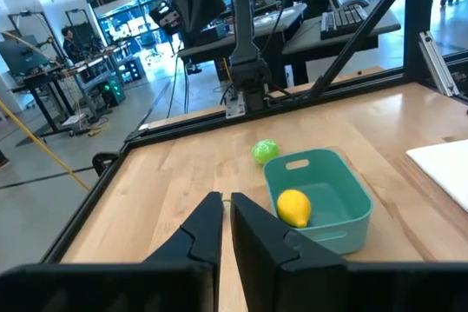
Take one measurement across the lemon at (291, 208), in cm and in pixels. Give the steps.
Real size ≈ 4.0 cm
Edge pixels: (277, 208), (310, 208)
Size in the image = 310 − 277 = 33 px
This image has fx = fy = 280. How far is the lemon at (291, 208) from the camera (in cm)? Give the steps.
Distance from the camera = focal length × real size ÷ size in the image = 280 × 4.0 ÷ 33 = 33.9 cm
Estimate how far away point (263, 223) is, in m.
0.078
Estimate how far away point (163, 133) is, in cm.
76.8
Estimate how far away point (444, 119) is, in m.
0.477
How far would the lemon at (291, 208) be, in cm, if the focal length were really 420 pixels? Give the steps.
Distance from the camera = focal length × real size ÷ size in the image = 420 × 4.0 ÷ 33 = 50.9 cm
